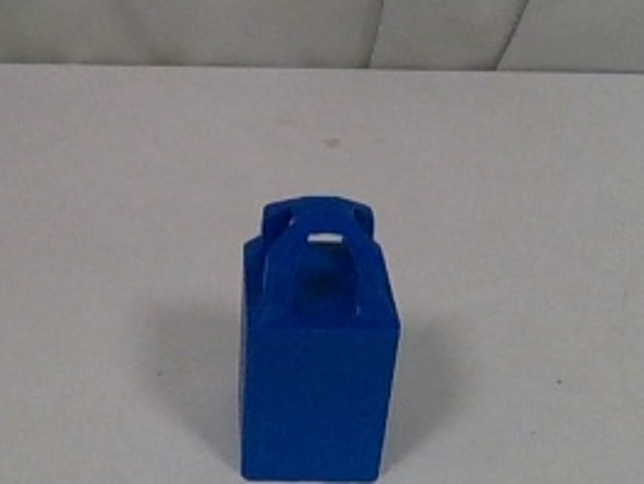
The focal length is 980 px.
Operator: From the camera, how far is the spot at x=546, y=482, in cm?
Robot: About 34.7 centimetres.
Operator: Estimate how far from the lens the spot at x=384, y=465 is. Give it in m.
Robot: About 0.347 metres.
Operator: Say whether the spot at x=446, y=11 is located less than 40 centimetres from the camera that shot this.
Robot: No.
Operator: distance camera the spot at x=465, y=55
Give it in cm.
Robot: About 61.0 centimetres.
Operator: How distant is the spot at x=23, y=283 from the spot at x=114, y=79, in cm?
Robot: About 21.0 centimetres.
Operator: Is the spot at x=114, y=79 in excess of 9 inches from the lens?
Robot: Yes.
